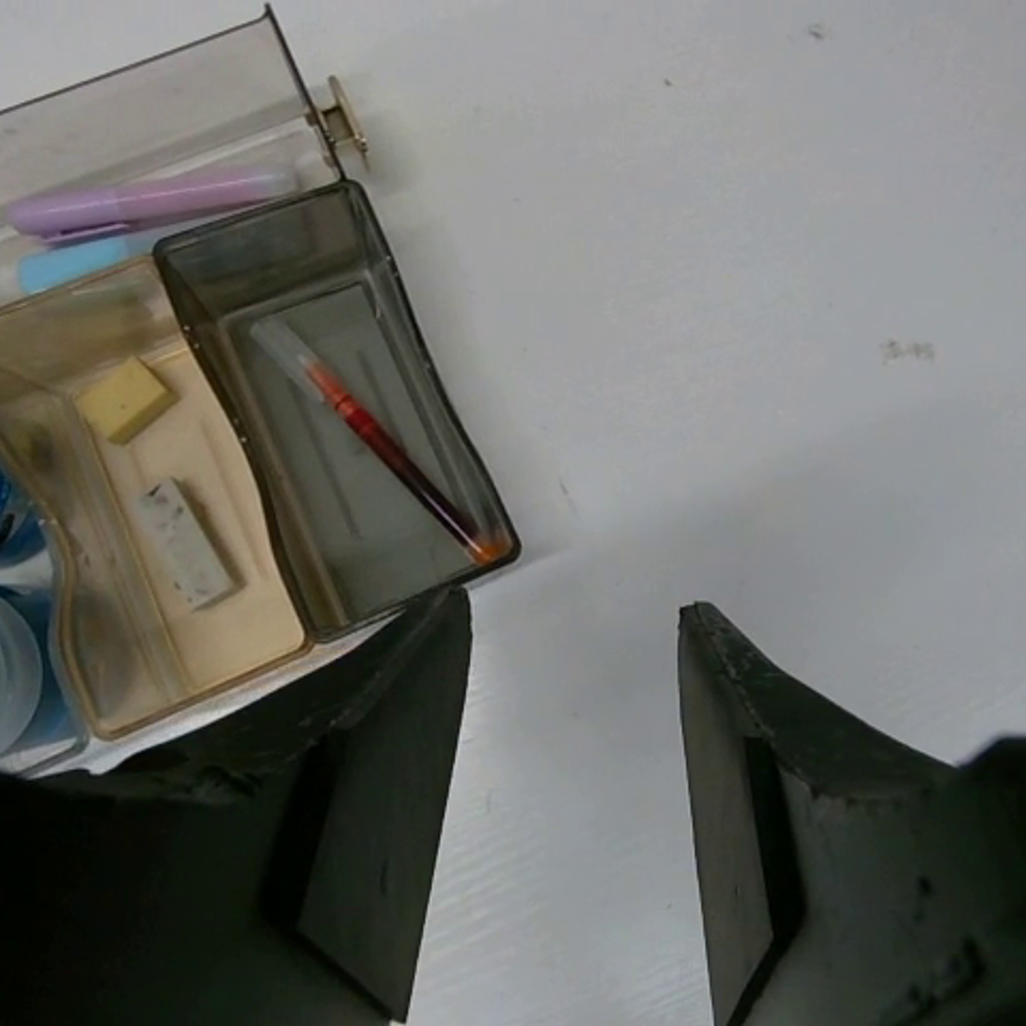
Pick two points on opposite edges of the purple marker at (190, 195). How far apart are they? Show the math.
True size ≈ 11.9 cm
Edge pixels: (12, 224), (297, 178)
Size in pixels = √((297 − 12)² + (224 − 178)²) = 289 px
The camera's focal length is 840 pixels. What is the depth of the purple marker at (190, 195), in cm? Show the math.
Distance from the camera = focal length × true size / size in pixels = 840 × 11.9 / 289 = 34.6 cm
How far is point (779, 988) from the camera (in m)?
0.073
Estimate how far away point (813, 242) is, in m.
0.398
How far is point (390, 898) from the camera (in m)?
0.100
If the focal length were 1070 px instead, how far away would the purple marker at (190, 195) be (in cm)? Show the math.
Distance from the camera = focal length × true size / size in pixels = 1070 × 11.9 / 289 = 44.1 cm
